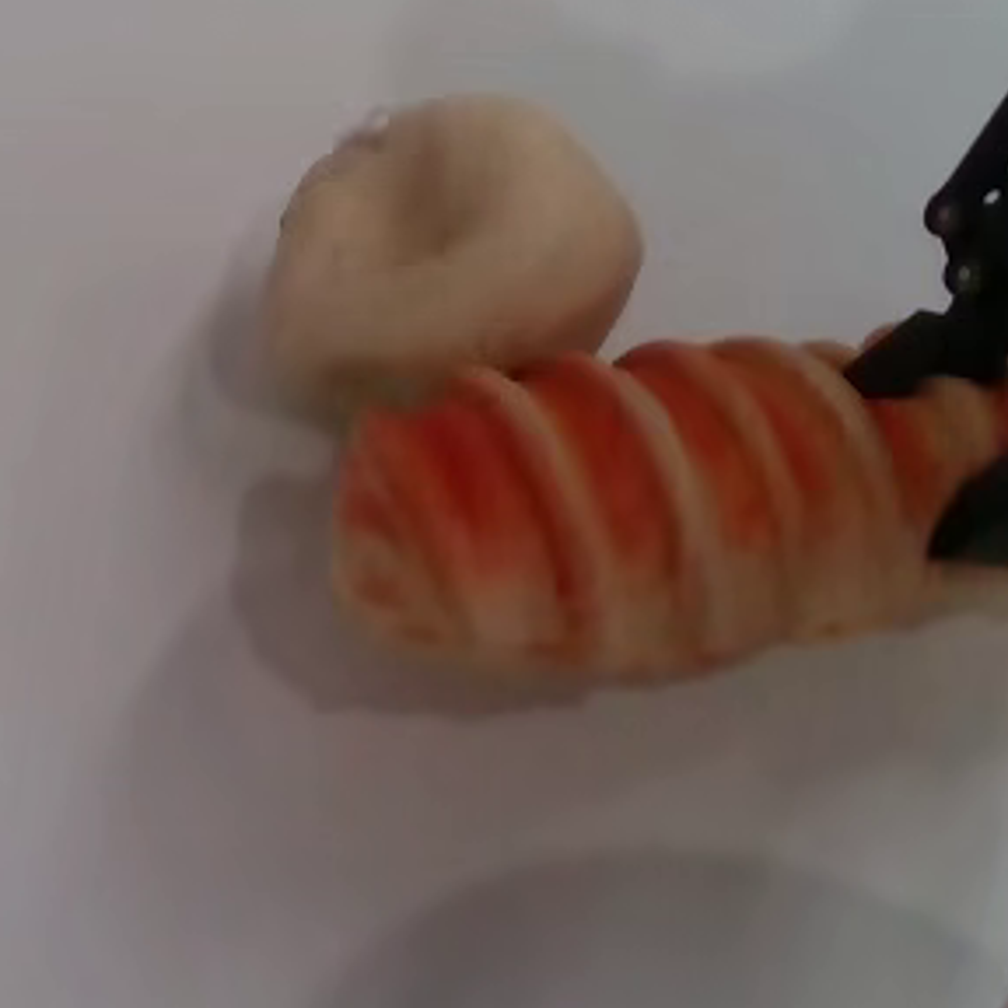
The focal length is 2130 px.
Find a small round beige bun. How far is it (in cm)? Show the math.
Pixel: (460, 232)
Endpoints: (267, 291), (618, 195)
Size in the image = sqrt((618 - 267)^2 + (291 - 195)^2) = 364 px
Real size: about 5.8 cm
Depth = focal length * real size / size in the image = 2130 * 5.8 / 364 = 33.9 cm
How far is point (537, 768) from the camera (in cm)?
33.2
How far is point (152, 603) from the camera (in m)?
0.340
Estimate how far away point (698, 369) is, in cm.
30.1
